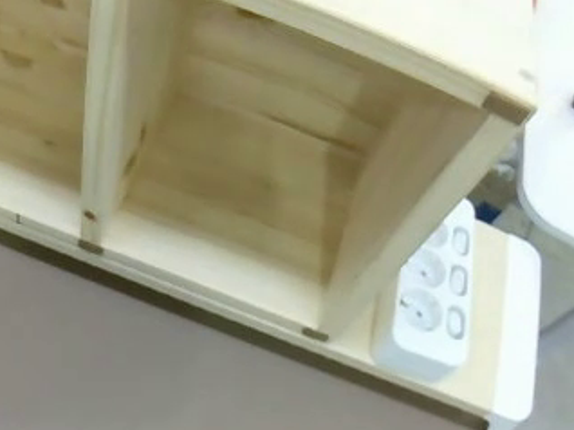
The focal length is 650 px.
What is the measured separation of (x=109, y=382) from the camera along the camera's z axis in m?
0.50

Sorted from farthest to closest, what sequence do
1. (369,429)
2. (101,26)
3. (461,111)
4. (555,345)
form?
(555,345) > (369,429) > (461,111) > (101,26)

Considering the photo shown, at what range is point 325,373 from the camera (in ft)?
1.83

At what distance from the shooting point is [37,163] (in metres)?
0.51

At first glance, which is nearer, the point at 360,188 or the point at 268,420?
the point at 268,420

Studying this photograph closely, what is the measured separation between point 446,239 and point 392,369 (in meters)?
0.13

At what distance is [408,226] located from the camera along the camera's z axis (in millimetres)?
381

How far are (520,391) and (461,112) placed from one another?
314mm

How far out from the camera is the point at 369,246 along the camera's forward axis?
0.45 metres

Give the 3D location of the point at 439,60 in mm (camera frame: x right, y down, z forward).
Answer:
(69, -70, 285)

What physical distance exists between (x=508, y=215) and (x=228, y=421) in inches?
63.04

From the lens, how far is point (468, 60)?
290mm

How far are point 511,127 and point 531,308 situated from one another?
0.36 metres

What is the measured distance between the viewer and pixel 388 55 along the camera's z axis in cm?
28.9

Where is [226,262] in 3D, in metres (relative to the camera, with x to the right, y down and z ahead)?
(-0.047, 0.037, 0.508)

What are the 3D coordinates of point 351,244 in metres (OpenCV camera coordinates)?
(0.050, 0.023, 0.512)

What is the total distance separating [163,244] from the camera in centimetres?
50.0

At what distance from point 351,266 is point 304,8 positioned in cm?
23.9

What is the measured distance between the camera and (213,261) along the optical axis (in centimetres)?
50.5

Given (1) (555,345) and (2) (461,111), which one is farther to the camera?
(1) (555,345)

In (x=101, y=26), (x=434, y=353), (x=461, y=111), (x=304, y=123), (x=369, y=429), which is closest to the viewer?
(x=101, y=26)

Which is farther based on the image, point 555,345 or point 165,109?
point 555,345
